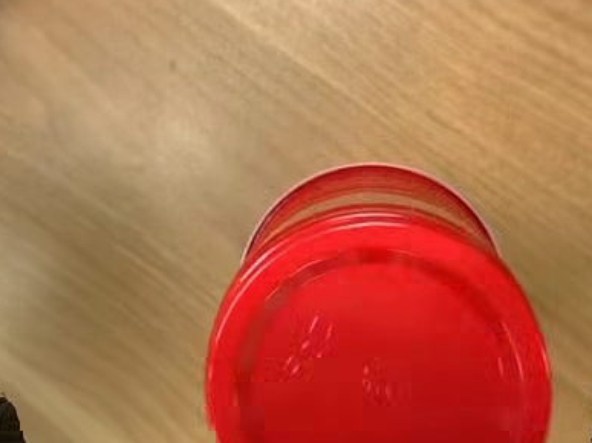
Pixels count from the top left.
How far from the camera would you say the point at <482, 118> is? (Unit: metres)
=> Close to 0.210 metres.
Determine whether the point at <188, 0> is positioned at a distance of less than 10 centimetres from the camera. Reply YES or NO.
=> NO
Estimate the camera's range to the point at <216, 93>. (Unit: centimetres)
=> Looks like 22.1 centimetres.
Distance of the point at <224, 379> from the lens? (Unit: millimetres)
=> About 107 millimetres.
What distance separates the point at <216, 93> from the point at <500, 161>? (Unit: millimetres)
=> It's about 106 millimetres.
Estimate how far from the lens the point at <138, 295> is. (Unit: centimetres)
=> Approximately 22.7 centimetres.
